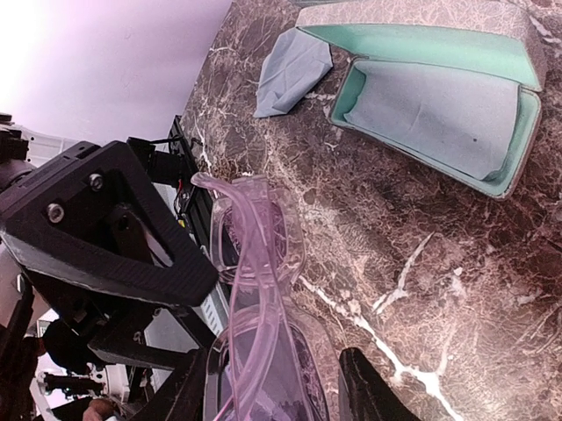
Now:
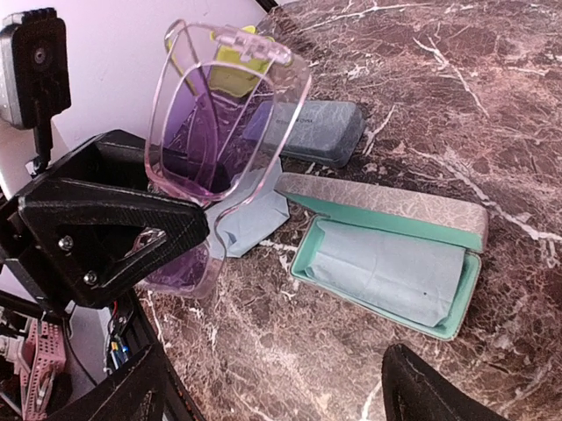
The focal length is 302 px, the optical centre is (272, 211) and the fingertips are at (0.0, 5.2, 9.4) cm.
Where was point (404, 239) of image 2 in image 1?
[447, 73]
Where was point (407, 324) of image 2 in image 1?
[454, 174]
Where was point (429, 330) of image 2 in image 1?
[479, 183]
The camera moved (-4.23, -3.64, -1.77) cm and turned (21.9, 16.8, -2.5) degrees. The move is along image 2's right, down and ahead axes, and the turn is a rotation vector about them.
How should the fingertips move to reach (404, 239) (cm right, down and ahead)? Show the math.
Same point in image 1: (447, 73)
Lens distortion: too large to triangulate
Estimated depth: about 21.8 cm
Right of the camera: about 10.2 cm
Down from the camera: about 2.1 cm
Offset = (right, down, depth) - fingertips = (10.2, 2.1, 21.8) - (0.0, 5.2, 9.4) = (10.2, -3.1, 12.4) cm
Would the fingertips close on that exact spot? no
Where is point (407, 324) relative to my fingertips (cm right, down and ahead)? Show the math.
Same point in image 1: (454, 174)
Lens distortion: significant, but it mostly cancels in the depth
Corrected for the turn = (454, 174) rotated by (-21.9, -16.8, 2.5) degrees = (350, 295)
Parallax in x = 350 - 407 = -57 px
Pixels from centre = 350 - 272 = 78 px
Depth = (focal length * move right - pixels from centre * move ahead) / parallax = (302 * (-4.23) - 78 * (-1.77)) / (-57) = (-1277.46 - (-138.06)) / (-57) = -1139.4 / (-57) = 20.0 cm
Right of the camera: about 10.1 cm
Down from the camera: about 8.5 cm
Offset = (right, down, depth) - fingertips = (10.1, 8.5, 20.0) - (0.0, 5.2, 9.4) = (10.1, 3.3, 10.6) cm
Would the fingertips close on that exact spot? no
